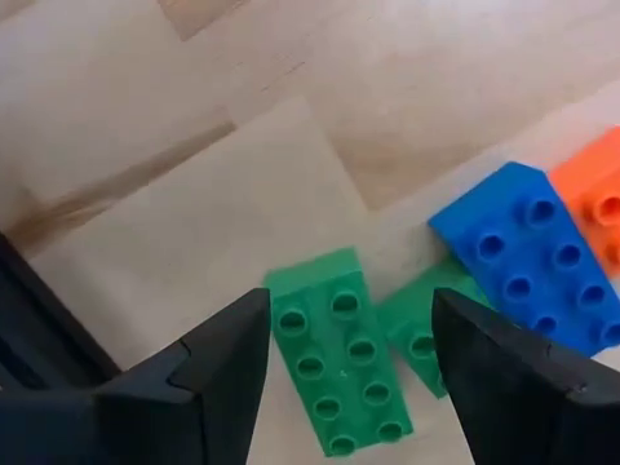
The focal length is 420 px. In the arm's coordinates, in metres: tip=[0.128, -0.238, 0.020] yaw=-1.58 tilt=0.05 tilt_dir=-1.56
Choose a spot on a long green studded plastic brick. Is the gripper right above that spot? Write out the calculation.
Long green studded plastic brick: pixel (335, 349)
Spot straight below the gripper: (352, 294)
Gap right in the image ≈ -0.005 m
Gap up in the image ≈ -0.017 m
Image right, in the arm's axes = (cos(yaw), sin(yaw)) = (cos(-1.58), sin(-1.58)) = (-0.009, -1.000)
Image up, in the arm's axes = (-sin(yaw), cos(yaw)) = (1.000, -0.009)
Move = gap right × image right + gap up × image up = -0.005 × (-0.009, -1.000) + (-0.017) × (1.000, -0.009) = (-0.017, 0.005) m
Goal = tip + move = (0.128, -0.238) + (-0.017, 0.005) = (0.111, -0.233) m
Length of the move = √((-0.017)² + 0.005²) = 0.018 m
Lined up (within 0.02 m)? 0.018 < 0.02, so yes
